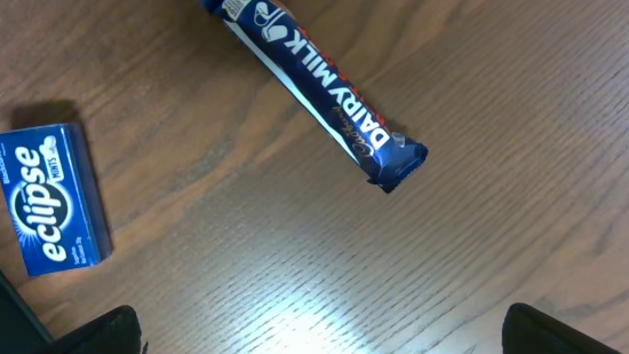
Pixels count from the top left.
> Measure longest side of the blue Eclipse gum box. Tell me briefly.
Measured end to end, the blue Eclipse gum box is approximately 0.075 m.
> Compute the depth of the blue Eclipse gum box in camera coordinates. Tell me briefly.
The distance from the camera to the blue Eclipse gum box is 0.189 m.
